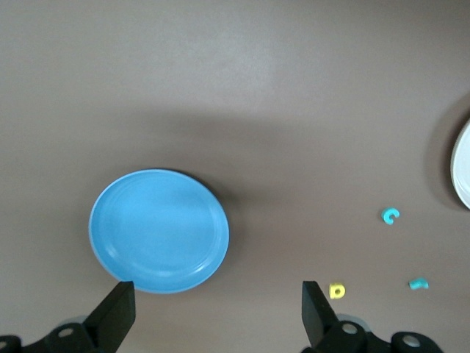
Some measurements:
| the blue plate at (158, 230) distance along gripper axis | 26.0 cm |
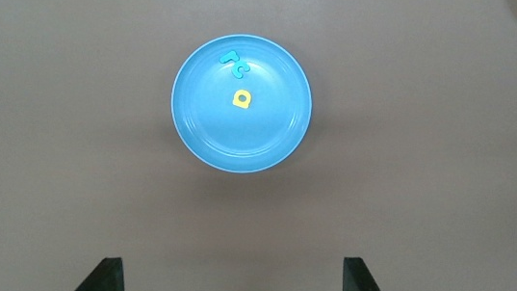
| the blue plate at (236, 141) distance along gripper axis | 39.2 cm |
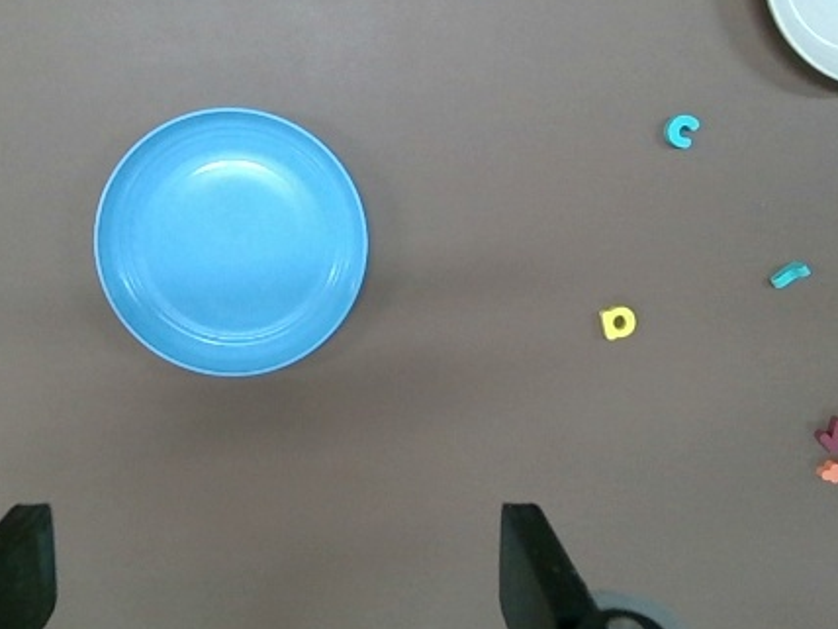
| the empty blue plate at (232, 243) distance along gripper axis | 41.0 cm |
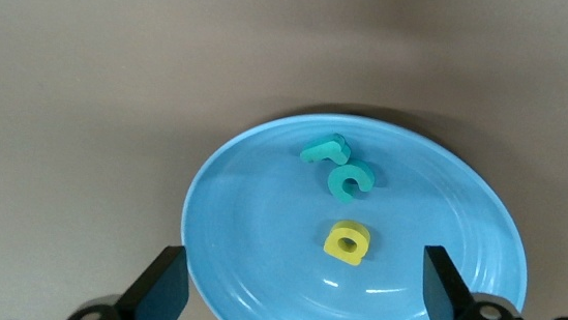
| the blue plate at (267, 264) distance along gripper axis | 9.1 cm |
